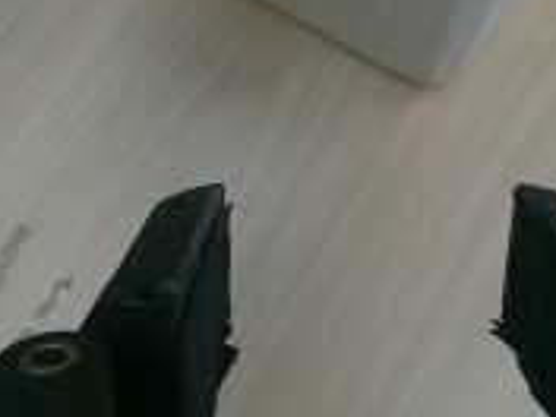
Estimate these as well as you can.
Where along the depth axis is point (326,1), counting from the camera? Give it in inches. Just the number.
9
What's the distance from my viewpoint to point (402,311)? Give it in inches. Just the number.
10
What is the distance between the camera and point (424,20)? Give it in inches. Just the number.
8
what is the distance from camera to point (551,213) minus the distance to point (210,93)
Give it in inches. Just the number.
-7
